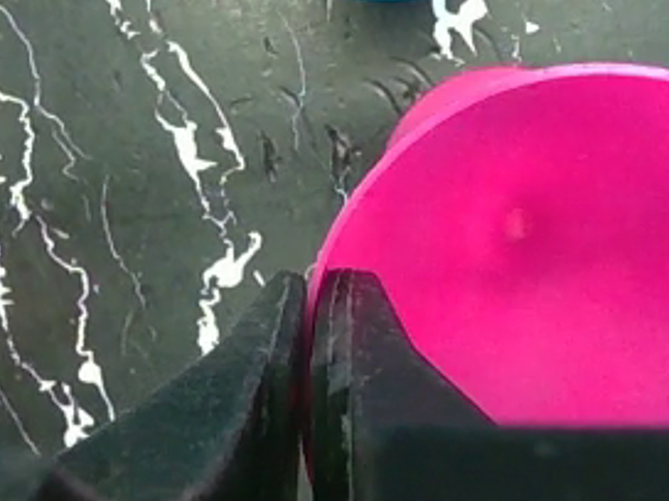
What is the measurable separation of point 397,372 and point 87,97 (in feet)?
0.72

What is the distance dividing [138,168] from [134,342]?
0.06 meters

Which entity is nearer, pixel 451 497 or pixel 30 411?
pixel 451 497

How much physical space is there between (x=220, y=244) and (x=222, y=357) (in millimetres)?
197

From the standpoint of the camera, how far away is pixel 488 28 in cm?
27.9

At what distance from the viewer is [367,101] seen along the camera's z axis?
28.7cm

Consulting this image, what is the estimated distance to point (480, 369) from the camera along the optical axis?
0.618ft

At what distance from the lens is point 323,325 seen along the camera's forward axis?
12.4 centimetres

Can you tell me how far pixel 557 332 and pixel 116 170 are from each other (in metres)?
0.16

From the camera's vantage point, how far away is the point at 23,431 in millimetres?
315

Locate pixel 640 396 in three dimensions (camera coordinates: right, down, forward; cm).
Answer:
(5.7, 2.7, 18.1)

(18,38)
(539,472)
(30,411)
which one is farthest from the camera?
(30,411)

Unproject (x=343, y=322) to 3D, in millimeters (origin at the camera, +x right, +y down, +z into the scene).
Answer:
(1, 8, 116)

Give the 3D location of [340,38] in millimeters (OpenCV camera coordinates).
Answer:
(2, -63, 284)

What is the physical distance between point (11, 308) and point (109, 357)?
0.114ft

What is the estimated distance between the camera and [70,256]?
1.002 ft

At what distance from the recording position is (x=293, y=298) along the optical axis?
0.13m

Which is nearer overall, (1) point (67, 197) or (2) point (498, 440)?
(2) point (498, 440)

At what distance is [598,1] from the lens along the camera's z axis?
0.902 feet

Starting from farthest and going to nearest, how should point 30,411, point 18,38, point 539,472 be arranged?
point 30,411
point 18,38
point 539,472

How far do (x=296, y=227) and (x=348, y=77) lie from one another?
48 millimetres

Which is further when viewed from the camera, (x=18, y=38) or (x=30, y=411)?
(x=30, y=411)

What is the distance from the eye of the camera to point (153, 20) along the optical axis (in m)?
0.29
